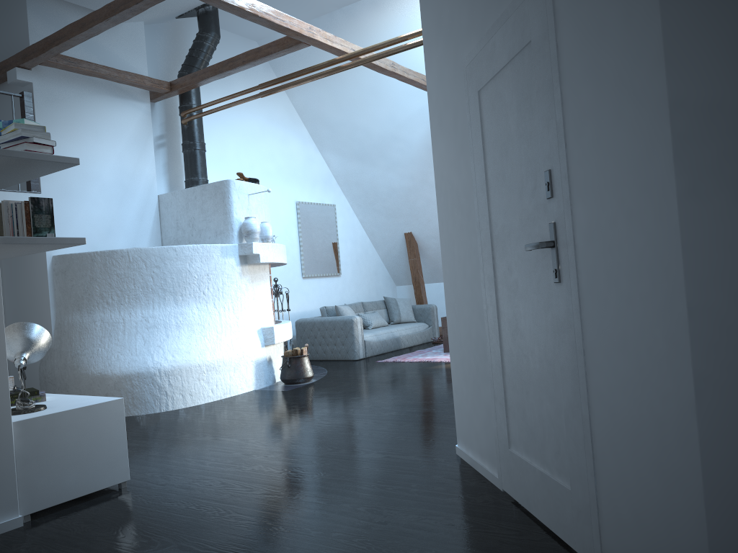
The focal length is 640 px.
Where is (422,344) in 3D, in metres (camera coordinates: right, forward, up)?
(0.86, 10.20, -1.09)

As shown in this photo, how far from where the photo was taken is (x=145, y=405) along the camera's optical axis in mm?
5950

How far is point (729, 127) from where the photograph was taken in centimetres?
151

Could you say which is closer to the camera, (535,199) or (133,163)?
(535,199)

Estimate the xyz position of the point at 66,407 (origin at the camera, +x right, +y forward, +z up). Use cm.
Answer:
(-163, 345, -71)

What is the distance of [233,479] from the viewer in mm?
3598

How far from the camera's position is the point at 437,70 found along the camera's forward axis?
3532 mm

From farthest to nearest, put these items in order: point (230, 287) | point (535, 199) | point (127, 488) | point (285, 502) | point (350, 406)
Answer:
point (230, 287) > point (350, 406) > point (127, 488) > point (285, 502) > point (535, 199)

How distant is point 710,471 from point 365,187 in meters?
9.37

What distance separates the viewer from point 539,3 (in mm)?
2230

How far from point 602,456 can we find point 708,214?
0.89 meters

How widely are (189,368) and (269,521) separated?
354 cm

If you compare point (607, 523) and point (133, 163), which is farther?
point (133, 163)

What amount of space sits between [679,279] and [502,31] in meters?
1.41

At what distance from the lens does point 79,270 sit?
6.39 metres

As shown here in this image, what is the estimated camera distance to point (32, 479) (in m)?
3.20

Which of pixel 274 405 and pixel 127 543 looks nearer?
pixel 127 543

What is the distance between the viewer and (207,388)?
6.33m

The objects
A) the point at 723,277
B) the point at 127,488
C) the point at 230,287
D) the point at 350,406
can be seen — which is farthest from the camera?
the point at 230,287

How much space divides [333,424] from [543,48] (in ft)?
11.0

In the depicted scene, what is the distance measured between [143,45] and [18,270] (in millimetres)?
3001

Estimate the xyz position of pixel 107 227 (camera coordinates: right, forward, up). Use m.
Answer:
(-2.88, 7.05, 0.54)

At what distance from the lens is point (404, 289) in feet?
39.5
